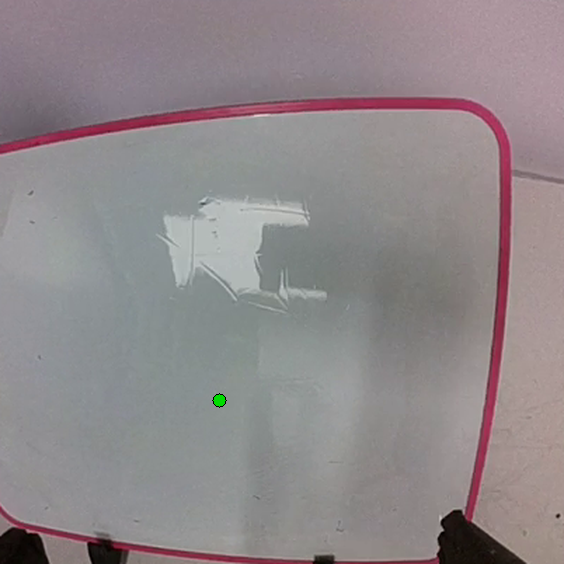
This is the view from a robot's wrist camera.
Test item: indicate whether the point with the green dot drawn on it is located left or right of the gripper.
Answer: left
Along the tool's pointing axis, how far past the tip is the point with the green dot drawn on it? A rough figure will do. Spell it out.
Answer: sixteen centimetres
